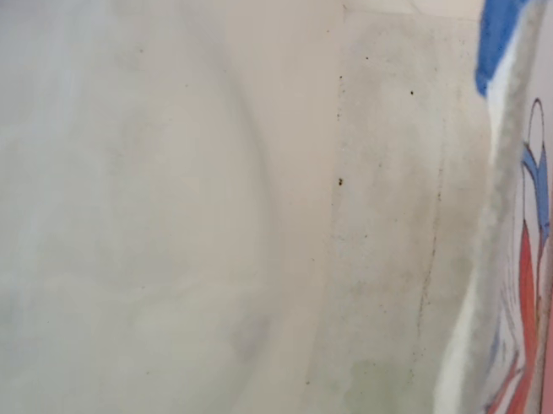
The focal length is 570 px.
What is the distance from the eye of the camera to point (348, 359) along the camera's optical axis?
0.294m

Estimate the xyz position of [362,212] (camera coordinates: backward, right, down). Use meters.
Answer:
(-0.301, 0.046, 0.003)

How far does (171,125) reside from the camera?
23.8cm

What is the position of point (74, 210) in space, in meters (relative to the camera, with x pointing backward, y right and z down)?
(-0.213, -0.061, 0.000)

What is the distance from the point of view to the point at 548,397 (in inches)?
9.89

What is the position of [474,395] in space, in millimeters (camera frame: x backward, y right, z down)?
(-82, 29, 26)

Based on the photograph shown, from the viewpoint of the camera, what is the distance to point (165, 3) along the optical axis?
0.215m

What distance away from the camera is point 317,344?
0.978ft

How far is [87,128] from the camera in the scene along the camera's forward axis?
207 mm

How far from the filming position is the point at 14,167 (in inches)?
7.41

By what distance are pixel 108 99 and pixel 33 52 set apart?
0.033m

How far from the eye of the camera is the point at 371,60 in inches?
11.71

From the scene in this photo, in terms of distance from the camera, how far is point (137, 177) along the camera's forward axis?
232 millimetres
